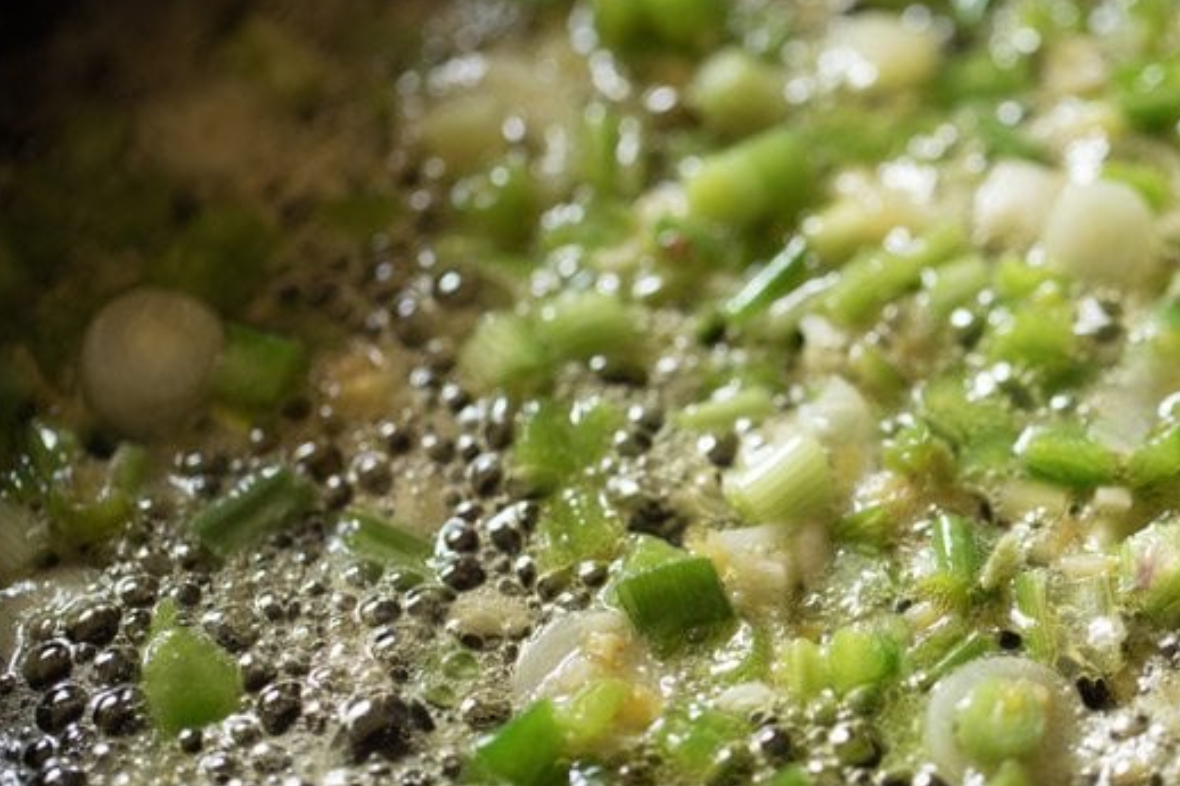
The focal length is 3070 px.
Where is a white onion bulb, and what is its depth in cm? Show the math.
Pixel: (992, 673)
Edge pixels: (928, 705), (1076, 734)
Size in the image = sqrt((1076 - 928)^2 + (734 - 705)^2) = 151 px
Real size ≈ 1.1 cm
Distance from the camera = focal length * real size / size in the image = 3070 * 1.1 / 151 = 22.4 cm
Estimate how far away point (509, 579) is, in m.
0.240
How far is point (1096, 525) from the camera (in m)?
0.238
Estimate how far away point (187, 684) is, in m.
0.232
